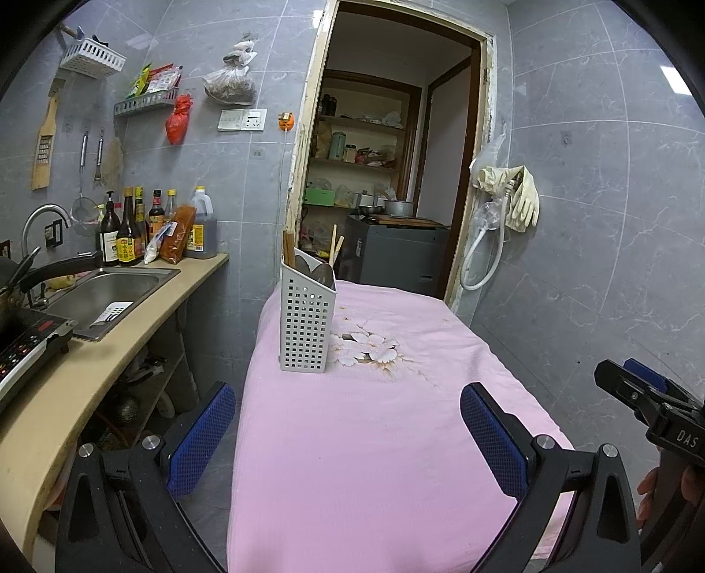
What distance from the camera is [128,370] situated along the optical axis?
671 mm

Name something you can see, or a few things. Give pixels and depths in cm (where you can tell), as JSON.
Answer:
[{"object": "steel sink", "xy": [110, 291]}, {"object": "white perforated utensil holder", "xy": [305, 322], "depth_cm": 37.2}, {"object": "open doorway", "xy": [388, 176], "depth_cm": 214.0}, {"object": "pink cloth-covered table", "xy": [375, 441], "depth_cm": 30.0}, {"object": "cooktop", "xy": [27, 348]}, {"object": "beige counter", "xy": [132, 335], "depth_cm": 37.8}]

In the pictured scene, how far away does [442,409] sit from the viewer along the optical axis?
1.194 feet

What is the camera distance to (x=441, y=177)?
1.578 metres

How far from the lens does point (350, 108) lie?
1.849m

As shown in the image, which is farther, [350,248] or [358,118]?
[358,118]

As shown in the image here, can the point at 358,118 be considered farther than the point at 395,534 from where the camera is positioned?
Yes

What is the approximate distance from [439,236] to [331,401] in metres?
1.304

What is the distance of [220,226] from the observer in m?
0.886

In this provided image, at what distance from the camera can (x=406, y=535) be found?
185 millimetres

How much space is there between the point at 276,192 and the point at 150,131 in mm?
620

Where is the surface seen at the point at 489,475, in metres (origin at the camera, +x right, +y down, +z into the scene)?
(0.173, 0.206, 0.251)

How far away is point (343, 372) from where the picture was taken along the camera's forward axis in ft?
1.383

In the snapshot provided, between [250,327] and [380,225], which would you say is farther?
[380,225]

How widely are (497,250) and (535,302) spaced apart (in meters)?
0.275

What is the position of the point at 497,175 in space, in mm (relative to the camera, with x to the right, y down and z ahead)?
(551, -489, 809)

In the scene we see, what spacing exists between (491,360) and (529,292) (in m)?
0.513

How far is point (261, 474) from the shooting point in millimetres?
232
